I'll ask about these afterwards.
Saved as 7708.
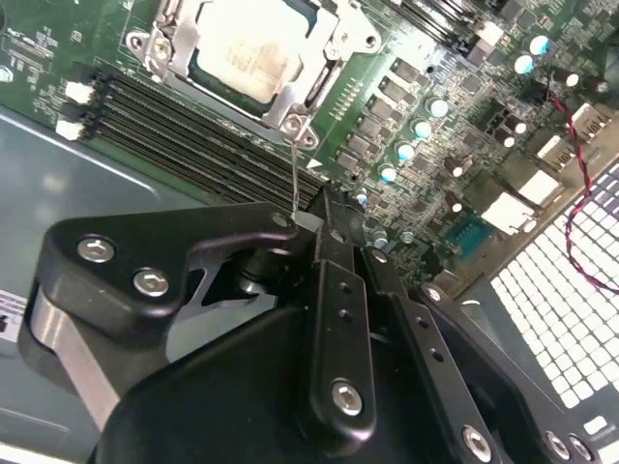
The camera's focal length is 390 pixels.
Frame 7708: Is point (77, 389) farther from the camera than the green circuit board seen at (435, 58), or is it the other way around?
The green circuit board seen at (435, 58).
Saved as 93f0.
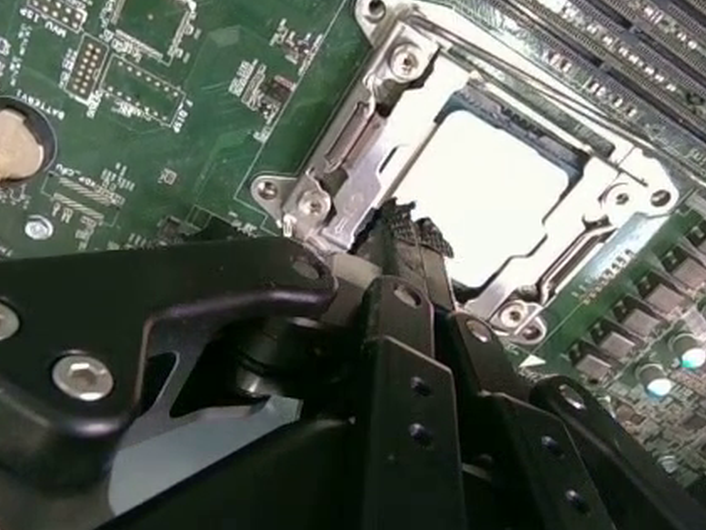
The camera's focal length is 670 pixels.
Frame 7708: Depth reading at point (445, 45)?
About 176 mm.
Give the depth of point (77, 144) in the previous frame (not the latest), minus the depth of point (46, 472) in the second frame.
136 mm.
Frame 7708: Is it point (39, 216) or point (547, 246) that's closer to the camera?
Point (547, 246).
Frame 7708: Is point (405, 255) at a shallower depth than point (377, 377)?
No.
